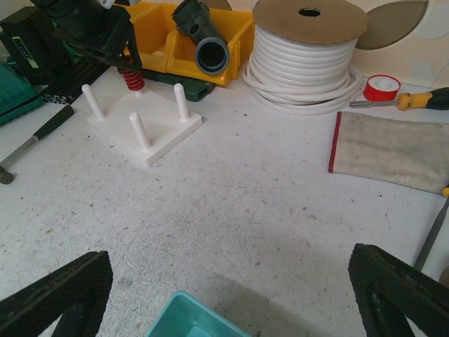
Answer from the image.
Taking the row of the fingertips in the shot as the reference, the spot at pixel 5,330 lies below it.
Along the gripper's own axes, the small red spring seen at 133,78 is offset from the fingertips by 15 cm to the left, 0 cm up and 39 cm forward.
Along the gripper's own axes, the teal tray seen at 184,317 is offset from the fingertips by 3 cm to the left, 14 cm down and 8 cm forward.
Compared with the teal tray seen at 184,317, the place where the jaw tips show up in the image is higher.
